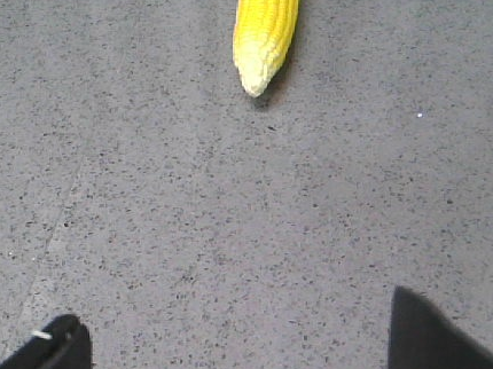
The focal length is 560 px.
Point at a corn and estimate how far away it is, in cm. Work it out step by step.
Position in the image: (267, 9)
Edges: (236, 11), (297, 20)
Size in the image = √((297 − 236)² + (20 − 11)²) = 62 px
Physical size ≈ 4.7 cm
Depth = focal length × physical size ÷ size in the image = 560 × 4.7 ÷ 62 = 42.5 cm
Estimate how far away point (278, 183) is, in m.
0.359
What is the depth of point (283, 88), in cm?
42.2
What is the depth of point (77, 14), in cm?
48.5
